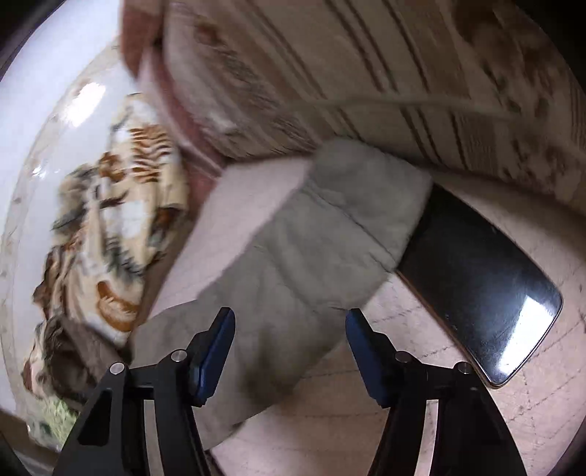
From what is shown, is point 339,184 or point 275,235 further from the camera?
point 275,235

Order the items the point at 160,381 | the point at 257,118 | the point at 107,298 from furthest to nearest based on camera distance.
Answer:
the point at 107,298 > the point at 257,118 > the point at 160,381

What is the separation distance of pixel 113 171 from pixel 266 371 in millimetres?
522

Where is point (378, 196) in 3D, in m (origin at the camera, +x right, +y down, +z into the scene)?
(0.069, -0.043, 0.160)

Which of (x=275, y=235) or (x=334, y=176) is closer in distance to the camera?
(x=334, y=176)

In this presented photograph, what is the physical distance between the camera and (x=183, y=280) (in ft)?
1.205

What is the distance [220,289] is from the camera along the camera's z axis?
0.232 m

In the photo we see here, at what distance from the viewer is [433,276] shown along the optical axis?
5.36 inches

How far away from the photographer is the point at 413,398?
5.0 centimetres

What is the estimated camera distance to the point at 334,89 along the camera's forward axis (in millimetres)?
137

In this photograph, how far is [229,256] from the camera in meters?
0.306

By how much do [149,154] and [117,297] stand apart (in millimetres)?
296

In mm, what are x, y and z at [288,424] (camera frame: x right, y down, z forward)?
(-1, 150, 154)

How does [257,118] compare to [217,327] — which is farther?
[257,118]

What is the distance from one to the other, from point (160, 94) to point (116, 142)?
0.525 feet

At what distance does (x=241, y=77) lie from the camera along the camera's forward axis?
18.3 cm

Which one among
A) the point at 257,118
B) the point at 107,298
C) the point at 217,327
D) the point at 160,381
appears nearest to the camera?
the point at 160,381

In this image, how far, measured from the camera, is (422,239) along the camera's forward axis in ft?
0.494

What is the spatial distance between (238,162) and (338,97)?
34.1 cm

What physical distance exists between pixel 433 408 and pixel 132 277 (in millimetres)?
478

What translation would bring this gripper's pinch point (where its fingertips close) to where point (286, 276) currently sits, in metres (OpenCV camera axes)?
(-0.003, -0.015, 0.063)

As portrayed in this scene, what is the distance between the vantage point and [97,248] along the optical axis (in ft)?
1.113

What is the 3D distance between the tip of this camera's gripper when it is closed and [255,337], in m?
0.069

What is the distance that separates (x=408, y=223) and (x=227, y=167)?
1.390ft

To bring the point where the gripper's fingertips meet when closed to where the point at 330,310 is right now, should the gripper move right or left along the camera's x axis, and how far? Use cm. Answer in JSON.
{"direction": "right", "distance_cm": 3.1}

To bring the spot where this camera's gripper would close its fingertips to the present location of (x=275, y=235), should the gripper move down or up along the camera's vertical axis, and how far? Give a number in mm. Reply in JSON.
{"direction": "up", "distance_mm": 52}

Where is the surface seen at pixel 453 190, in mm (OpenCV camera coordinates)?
(133, -50, 142)
